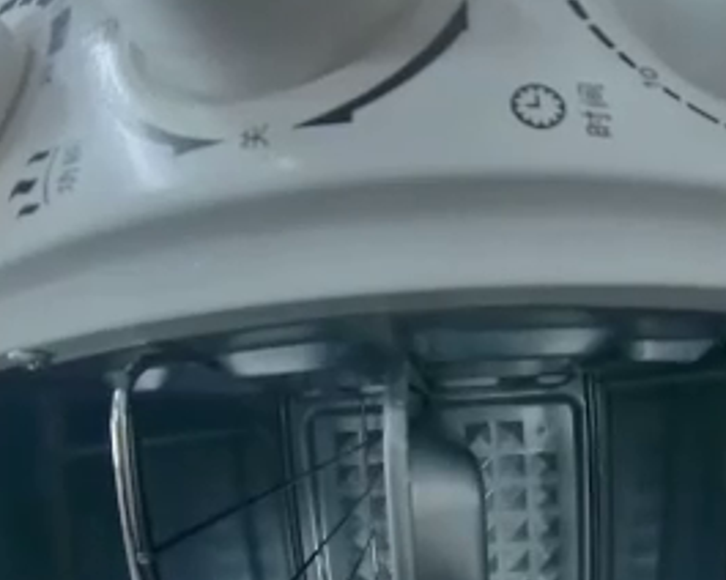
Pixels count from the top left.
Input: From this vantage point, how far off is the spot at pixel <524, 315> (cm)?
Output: Around 6.9 centimeters.
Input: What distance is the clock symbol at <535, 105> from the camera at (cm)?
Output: Its depth is about 4.4 centimeters.
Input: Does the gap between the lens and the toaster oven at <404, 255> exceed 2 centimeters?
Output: yep
